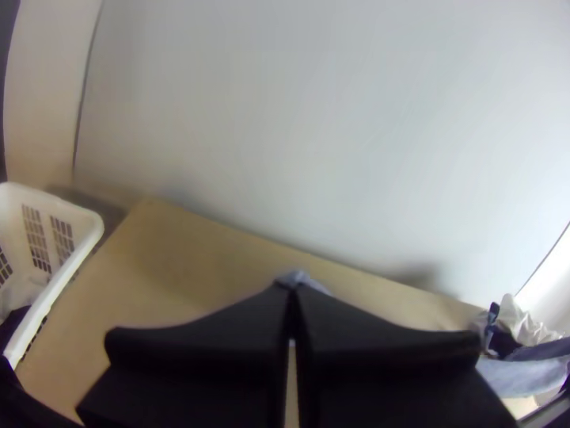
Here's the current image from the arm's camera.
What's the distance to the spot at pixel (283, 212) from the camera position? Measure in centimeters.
75.4 cm

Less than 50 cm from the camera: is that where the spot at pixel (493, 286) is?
Nope

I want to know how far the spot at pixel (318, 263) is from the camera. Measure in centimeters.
65.4 cm

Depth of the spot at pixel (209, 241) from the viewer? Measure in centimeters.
57.4 cm

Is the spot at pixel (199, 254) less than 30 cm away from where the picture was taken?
Nope

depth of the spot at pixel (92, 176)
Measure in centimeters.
72.6 cm

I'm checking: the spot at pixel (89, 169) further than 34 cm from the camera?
Yep

